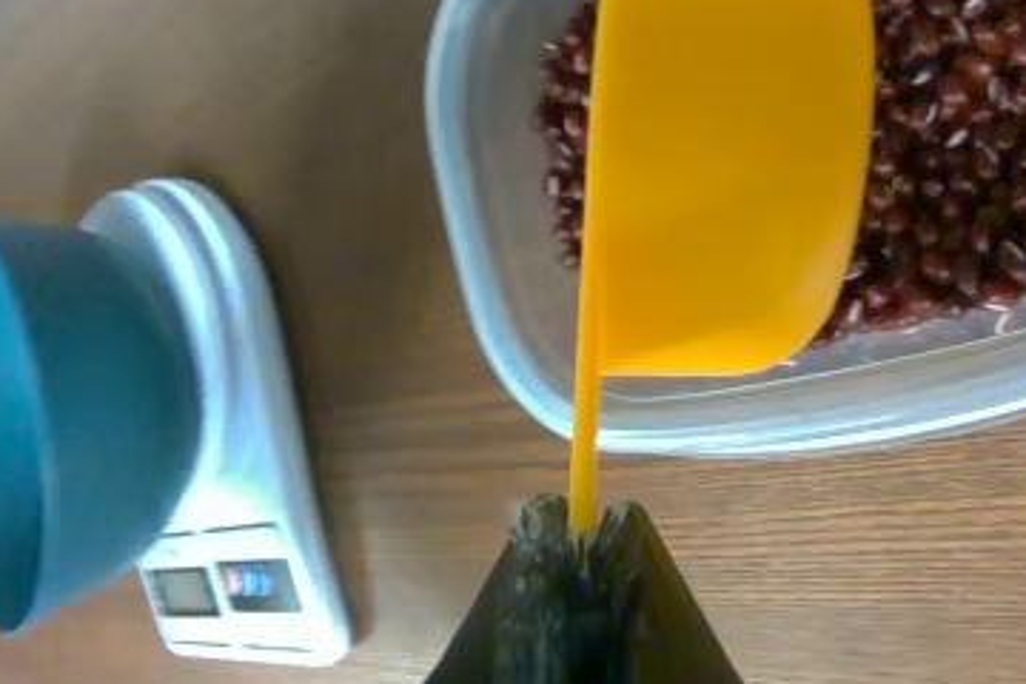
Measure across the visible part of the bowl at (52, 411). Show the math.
Actual span: about 14.4 cm
Opposite edges: (51, 226), (51, 614)
Span in pixels = 614 - 226 = 388 px
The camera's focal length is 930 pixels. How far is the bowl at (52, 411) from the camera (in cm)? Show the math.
Depth = focal length * actual span / span in pixels = 930 * 14.4 / 388 = 34.5 cm
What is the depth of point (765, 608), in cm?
25.3
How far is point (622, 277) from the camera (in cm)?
10.1
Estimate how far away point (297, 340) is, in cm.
39.7
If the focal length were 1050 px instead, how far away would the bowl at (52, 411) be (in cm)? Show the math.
Depth = focal length * actual span / span in pixels = 1050 * 14.4 / 388 = 39.0 cm
